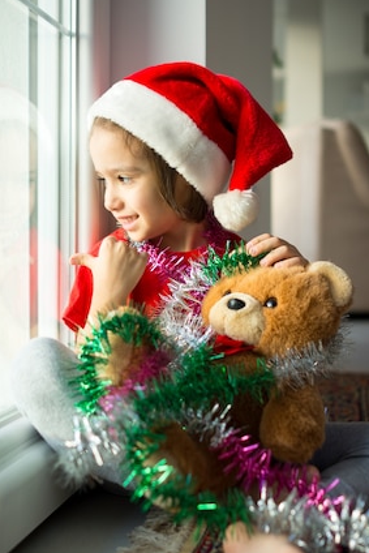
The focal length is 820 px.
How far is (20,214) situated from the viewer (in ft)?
3.60

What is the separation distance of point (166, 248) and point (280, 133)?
8.7 inches

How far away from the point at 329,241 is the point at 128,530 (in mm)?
2906

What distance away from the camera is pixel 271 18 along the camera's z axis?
1.74 meters

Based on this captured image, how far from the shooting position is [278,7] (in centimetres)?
605

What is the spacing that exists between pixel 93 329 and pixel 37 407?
0.15m

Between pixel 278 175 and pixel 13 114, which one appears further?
pixel 278 175

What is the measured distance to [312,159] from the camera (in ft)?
12.4

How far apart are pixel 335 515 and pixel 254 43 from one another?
1077 millimetres

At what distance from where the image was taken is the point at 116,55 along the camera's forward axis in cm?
137

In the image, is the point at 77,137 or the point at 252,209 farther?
the point at 77,137

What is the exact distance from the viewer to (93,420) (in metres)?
0.85

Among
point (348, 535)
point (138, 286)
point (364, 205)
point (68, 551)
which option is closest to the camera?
point (348, 535)

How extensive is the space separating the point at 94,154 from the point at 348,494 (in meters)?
0.55

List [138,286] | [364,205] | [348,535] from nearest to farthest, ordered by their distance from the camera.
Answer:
[348,535]
[138,286]
[364,205]

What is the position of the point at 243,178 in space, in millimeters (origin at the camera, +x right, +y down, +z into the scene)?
(76, -128, 1072)

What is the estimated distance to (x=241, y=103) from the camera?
1124 mm

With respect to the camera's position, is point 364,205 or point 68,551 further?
point 364,205

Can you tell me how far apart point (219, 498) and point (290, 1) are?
512cm

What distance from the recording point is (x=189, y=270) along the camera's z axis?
110 cm

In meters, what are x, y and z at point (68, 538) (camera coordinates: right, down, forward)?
(-0.14, 0.31, 0.97)

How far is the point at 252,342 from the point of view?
897mm

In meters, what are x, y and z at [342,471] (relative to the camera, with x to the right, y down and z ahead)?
(0.19, 0.23, 0.96)
